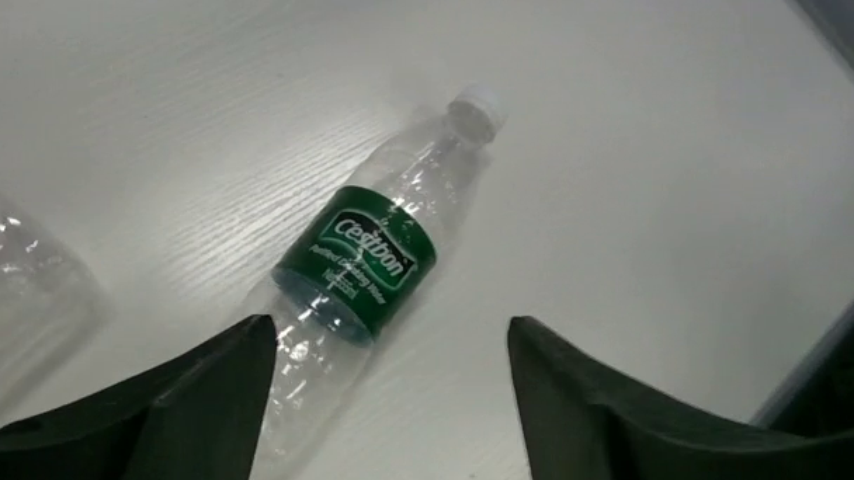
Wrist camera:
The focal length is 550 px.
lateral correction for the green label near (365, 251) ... Left.
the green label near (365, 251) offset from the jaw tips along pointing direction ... 7.8 cm.
